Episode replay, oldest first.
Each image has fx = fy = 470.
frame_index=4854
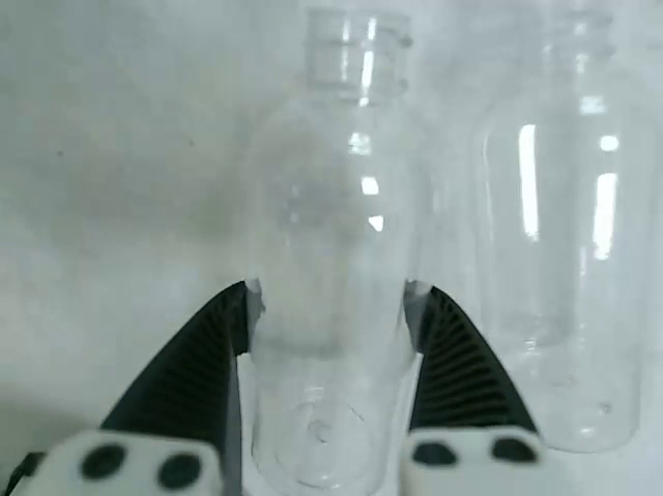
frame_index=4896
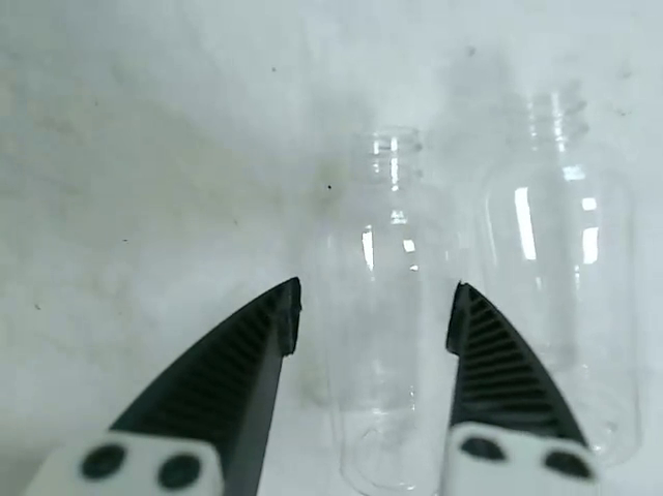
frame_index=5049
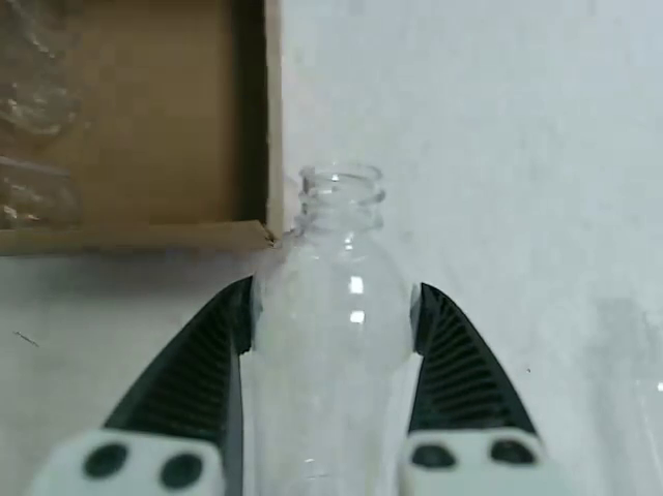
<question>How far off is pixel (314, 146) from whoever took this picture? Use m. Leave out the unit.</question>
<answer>0.242</answer>
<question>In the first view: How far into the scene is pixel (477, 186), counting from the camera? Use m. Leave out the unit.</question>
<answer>0.134</answer>
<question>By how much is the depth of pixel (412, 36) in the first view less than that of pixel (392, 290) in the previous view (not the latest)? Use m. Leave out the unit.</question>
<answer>0.039</answer>
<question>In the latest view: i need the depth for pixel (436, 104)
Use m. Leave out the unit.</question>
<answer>0.241</answer>
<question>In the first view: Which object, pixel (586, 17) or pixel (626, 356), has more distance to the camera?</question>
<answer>pixel (626, 356)</answer>
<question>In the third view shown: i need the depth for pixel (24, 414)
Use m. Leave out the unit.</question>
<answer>0.224</answer>
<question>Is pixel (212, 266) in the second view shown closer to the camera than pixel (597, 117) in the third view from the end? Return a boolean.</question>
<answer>False</answer>
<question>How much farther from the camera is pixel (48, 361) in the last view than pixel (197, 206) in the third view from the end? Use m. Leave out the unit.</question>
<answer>0.095</answer>
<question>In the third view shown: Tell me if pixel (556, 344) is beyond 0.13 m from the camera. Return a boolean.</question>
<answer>True</answer>
